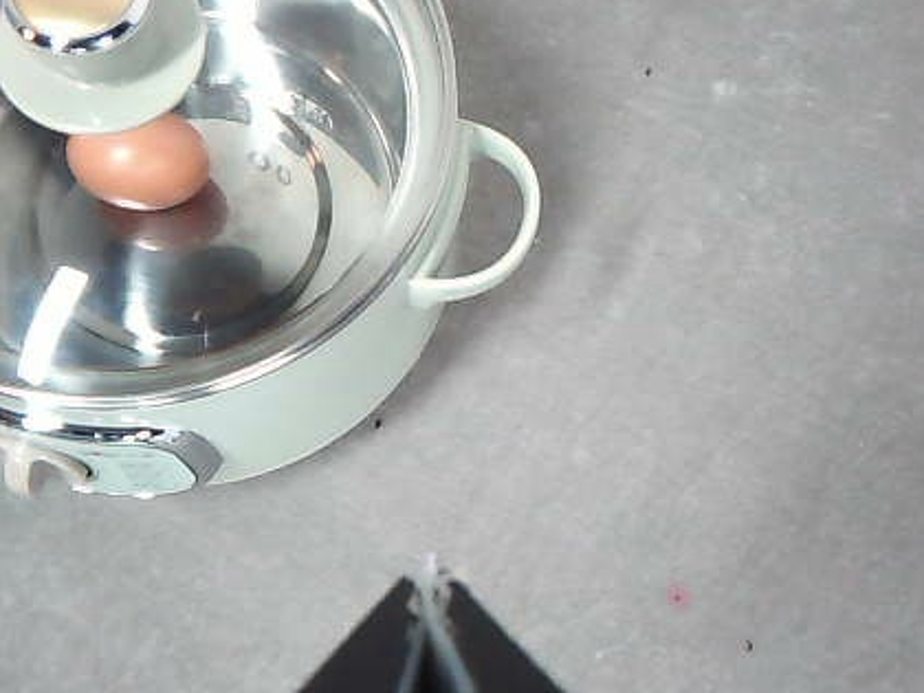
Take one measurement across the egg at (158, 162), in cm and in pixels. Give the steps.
Real size ≈ 5.3 cm
Edges: (79, 182), (207, 151)
Apparent size = sqrt((207 - 79)^2 + (182 - 151)^2) = 132 px
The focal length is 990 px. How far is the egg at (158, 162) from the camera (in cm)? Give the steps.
Distance from the camera = focal length * real size / apparent size = 990 * 5.3 / 132 = 39.8 cm
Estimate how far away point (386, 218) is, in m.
0.359
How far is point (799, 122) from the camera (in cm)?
51.6
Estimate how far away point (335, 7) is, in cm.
39.4
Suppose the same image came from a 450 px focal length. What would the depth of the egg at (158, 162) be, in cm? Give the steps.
Distance from the camera = focal length * real size / apparent size = 450 * 5.3 / 132 = 18.1 cm
